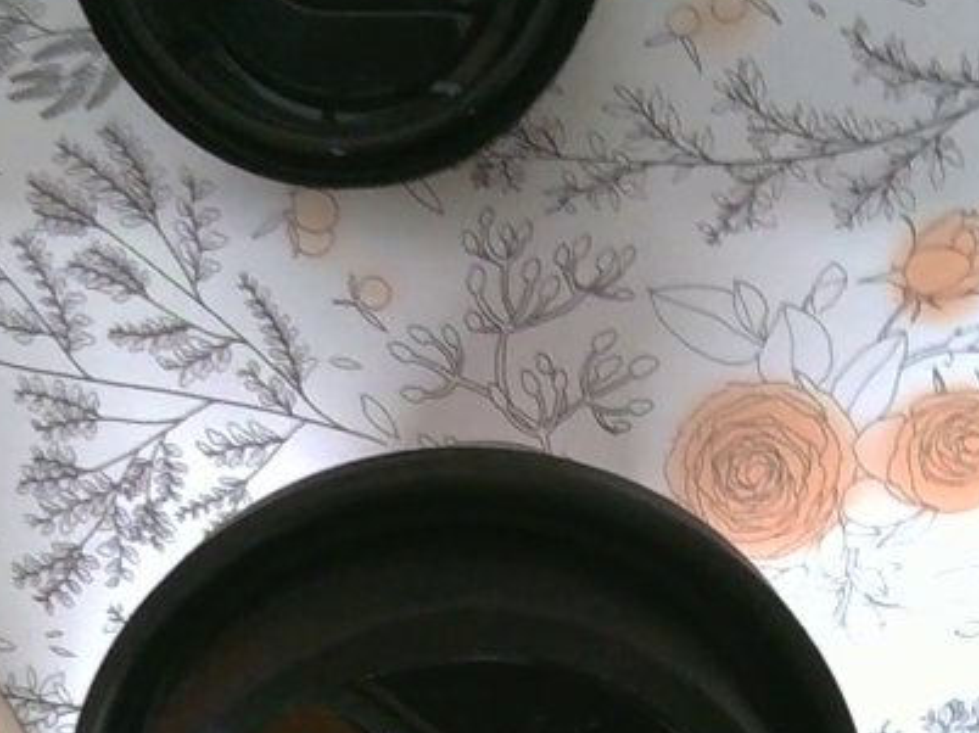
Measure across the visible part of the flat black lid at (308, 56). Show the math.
Real size ≈ 7.6 cm
Opposite edges: (110, 56), (566, 56)
Size in pixels = 566 - 110 = 456 px
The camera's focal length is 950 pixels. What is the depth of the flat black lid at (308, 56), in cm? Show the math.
Distance = focal length · real size / size in pixels = 950 · 7.6 / 456 = 15.8 cm
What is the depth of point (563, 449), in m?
0.20
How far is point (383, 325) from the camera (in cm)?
20.0
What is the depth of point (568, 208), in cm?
19.3
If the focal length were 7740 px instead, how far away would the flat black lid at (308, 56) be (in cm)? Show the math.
Distance = focal length · real size / size in pixels = 7740 · 7.6 / 456 = 129.0 cm
